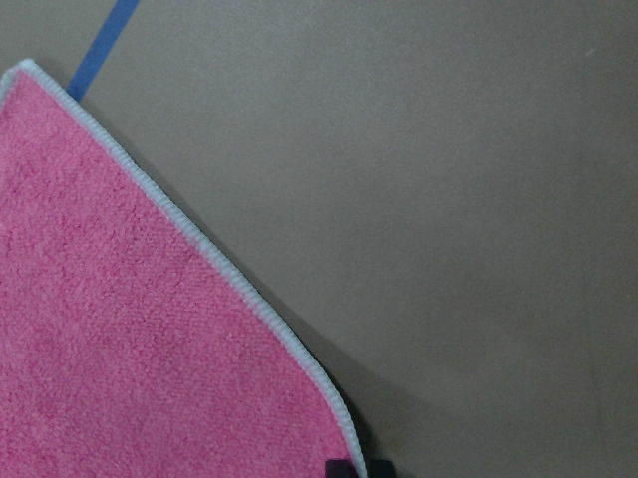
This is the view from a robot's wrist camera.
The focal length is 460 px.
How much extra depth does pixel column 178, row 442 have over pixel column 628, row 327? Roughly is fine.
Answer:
0.04 m.
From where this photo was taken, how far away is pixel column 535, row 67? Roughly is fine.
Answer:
0.15 m.
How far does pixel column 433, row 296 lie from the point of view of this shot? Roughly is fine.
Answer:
0.16 m.
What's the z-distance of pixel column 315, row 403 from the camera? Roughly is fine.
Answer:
0.17 m.
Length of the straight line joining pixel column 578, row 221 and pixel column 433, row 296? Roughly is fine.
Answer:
0.05 m.
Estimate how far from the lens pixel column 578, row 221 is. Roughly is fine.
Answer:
0.15 m.
